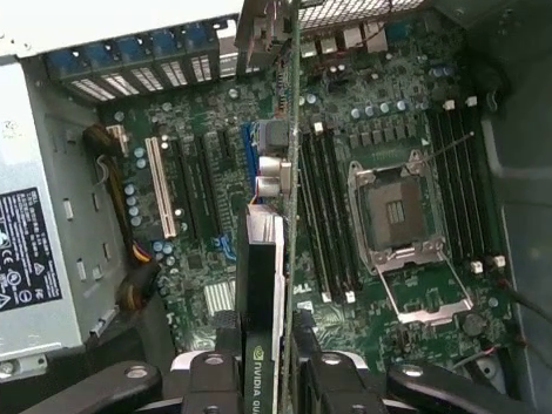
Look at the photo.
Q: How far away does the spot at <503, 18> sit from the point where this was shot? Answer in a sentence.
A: By my estimate, the spot at <503, 18> is 33.8 cm from the camera.
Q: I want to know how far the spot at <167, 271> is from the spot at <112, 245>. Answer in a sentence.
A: The distance of the spot at <167, 271> from the spot at <112, 245> is about 6.2 cm.
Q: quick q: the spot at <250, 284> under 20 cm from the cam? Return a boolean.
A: true
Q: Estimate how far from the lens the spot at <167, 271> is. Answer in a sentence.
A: By my estimate, the spot at <167, 271> is 40.0 cm from the camera.
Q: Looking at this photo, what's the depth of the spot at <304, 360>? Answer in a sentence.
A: The distance from the camera to the spot at <304, 360> is 11.9 cm.
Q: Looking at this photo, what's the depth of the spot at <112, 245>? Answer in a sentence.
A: In this image, the depth of the spot at <112, 245> is roughly 35.5 cm.
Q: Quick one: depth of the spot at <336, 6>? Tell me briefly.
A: The spot at <336, 6> is at a depth of 32.2 cm.
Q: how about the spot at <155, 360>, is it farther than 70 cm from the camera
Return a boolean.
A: false
